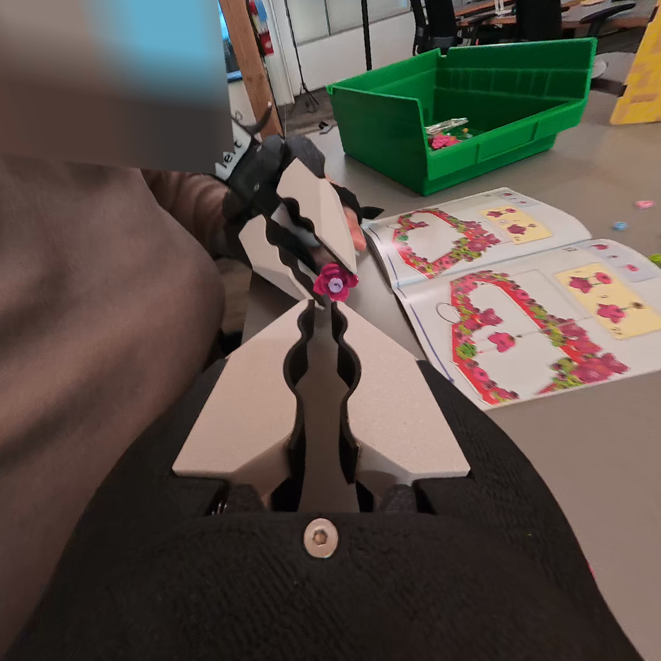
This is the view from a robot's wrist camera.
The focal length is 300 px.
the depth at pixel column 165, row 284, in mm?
211 mm or so.
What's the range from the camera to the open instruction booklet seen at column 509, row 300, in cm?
The open instruction booklet seen at column 509, row 300 sits about 22 cm away.
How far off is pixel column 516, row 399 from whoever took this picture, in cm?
About 18 cm from the camera.
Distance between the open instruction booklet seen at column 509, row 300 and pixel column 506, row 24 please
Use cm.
Roughly 373 cm in a straight line.
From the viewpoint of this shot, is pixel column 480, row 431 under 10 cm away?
yes
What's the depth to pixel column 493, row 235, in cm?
Approximately 27 cm.
